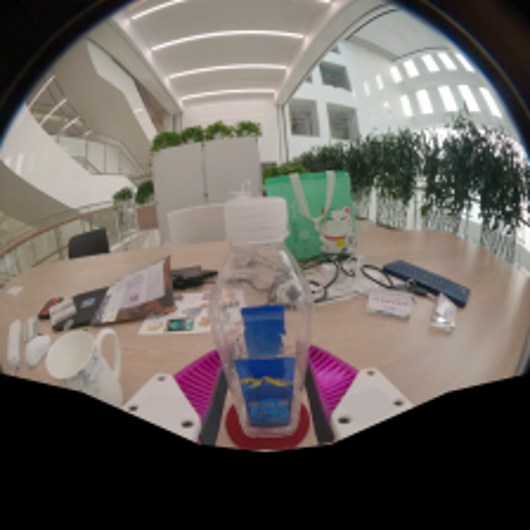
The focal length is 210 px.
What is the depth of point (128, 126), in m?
3.485
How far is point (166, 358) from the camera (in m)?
0.233
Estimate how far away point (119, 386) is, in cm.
16.1
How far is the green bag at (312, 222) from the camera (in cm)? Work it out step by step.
True span ≈ 23.0 cm
Opposite edges: (306, 174), (317, 254)
Apparent span = sqrt((317 - 306)^2 + (254 - 174)^2) = 81 px
Distance from the camera = focal length * true span / apparent span = 210 * 23.0 / 81 = 59.6 cm
